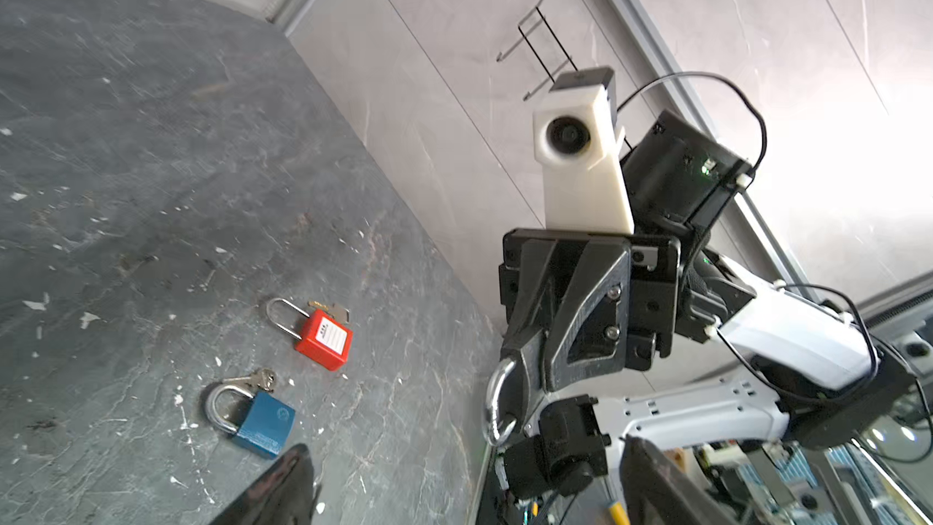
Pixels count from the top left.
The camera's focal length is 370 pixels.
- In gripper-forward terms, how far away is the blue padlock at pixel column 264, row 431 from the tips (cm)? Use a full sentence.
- The blue padlock at pixel column 264, row 431 lies ahead of the gripper tips, along the gripper axis, by 13.3 cm.
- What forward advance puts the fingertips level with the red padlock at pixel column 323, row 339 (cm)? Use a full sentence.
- The approach-axis offset between the TCP and the red padlock at pixel column 323, row 339 is 22.6 cm.
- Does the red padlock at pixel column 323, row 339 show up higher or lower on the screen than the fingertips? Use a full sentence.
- The red padlock at pixel column 323, row 339 is higher in the image.
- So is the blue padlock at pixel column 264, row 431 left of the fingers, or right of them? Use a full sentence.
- For alignment with the blue padlock at pixel column 264, row 431, the direction of travel is left.
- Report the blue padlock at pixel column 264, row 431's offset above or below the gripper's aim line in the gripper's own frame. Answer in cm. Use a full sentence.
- The up/down move of the end effector in its own frame that lines it up with the blue padlock at pixel column 264, row 431 is 14.5 cm down.
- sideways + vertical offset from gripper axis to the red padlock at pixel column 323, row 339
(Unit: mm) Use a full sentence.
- The in-plane displacement from the gripper axis to the red padlock at pixel column 323, row 339 amounts to 139 mm left and 138 mm down.
